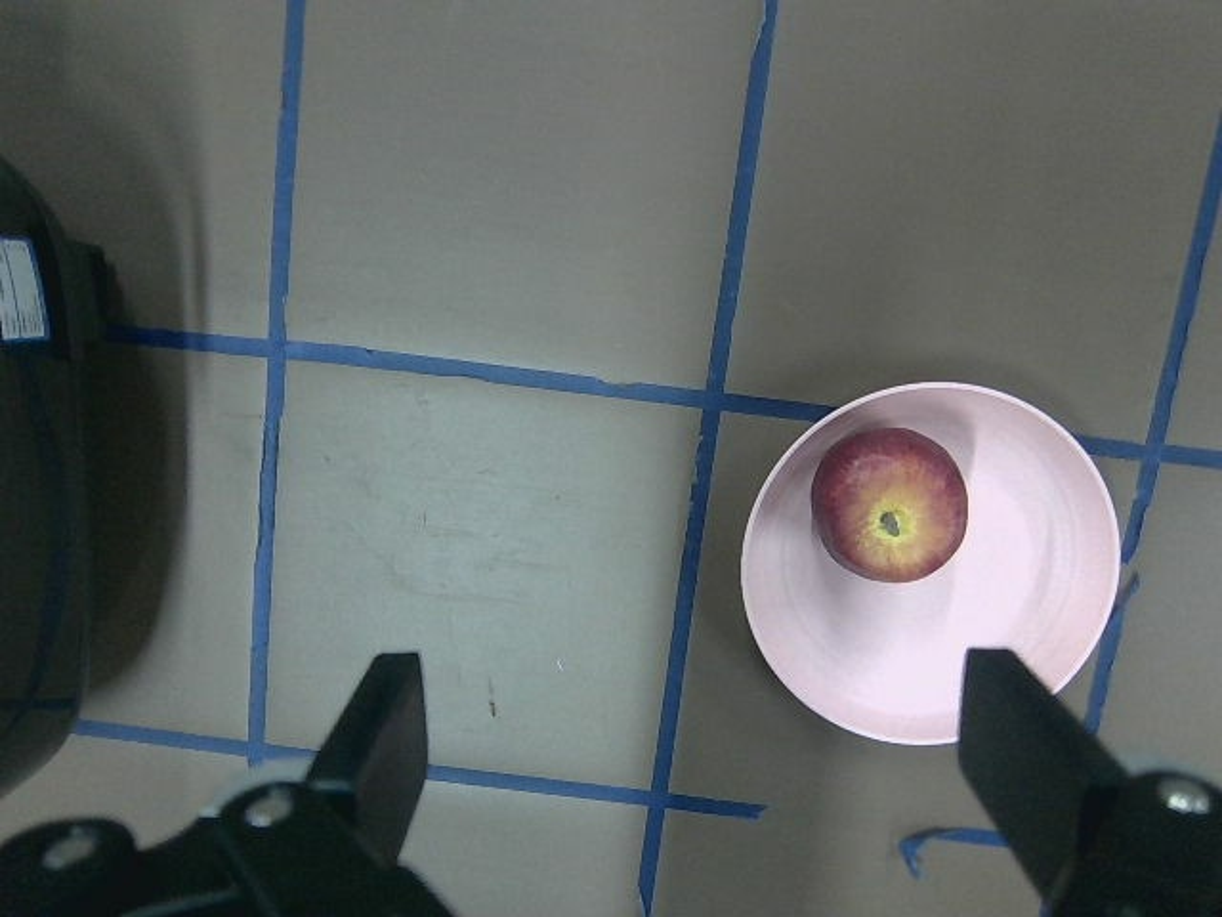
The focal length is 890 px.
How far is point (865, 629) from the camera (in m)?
0.500
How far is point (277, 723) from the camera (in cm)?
52.5
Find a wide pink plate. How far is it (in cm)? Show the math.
Position in the image: (867, 654)
Edges: (756, 640), (1100, 478)
Apparent size = sqrt((1100 - 756)^2 + (640 - 478)^2) = 380 px
Real size: about 19.6 cm
Distance from the camera = focal length * real size / apparent size = 890 * 19.6 / 380 = 45.9 cm
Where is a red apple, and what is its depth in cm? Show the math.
Position in the image: (888, 495)
Edges: (812, 505), (967, 505)
Apparent size = 967 - 812 = 155 px
Real size: about 7.2 cm
Distance from the camera = focal length * real size / apparent size = 890 * 7.2 / 155 = 41.3 cm
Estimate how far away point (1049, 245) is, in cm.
46.7
